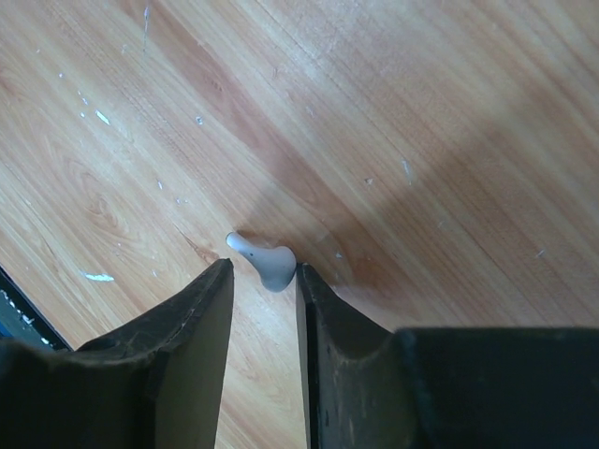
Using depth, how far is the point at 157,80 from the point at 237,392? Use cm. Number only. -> 16.0
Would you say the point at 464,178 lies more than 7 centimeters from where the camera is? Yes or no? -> Yes.
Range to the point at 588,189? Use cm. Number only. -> 9.7
